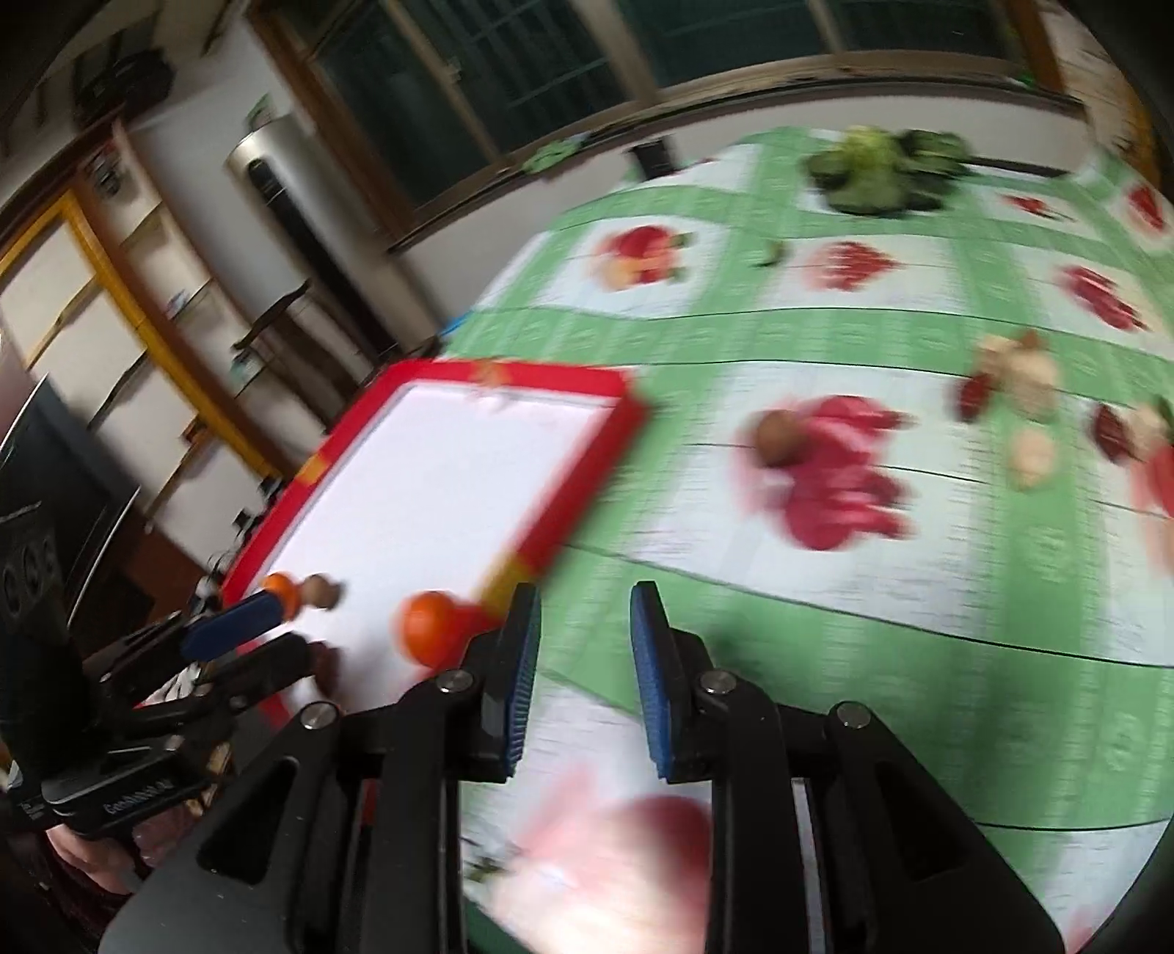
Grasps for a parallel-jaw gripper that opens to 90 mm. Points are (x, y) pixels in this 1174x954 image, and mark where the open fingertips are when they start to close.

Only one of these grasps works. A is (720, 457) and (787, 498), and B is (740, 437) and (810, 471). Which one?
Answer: B

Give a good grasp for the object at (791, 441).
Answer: [[770, 501], [784, 406]]

